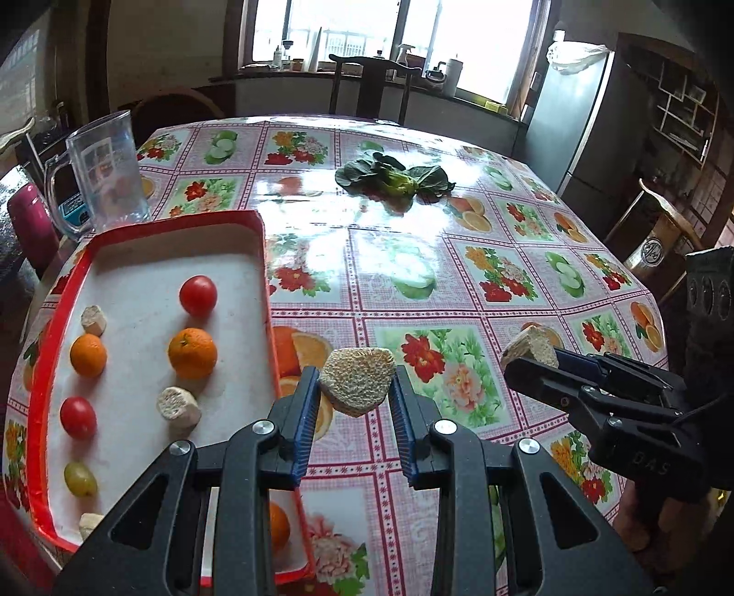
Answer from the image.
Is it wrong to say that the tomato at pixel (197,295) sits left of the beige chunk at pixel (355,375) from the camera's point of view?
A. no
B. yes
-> A. no
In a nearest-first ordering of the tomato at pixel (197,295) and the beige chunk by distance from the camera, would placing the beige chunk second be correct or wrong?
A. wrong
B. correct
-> A. wrong
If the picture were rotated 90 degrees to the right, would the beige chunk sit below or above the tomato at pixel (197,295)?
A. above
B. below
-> B. below
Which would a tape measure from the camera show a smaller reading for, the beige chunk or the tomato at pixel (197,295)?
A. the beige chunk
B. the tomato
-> A. the beige chunk
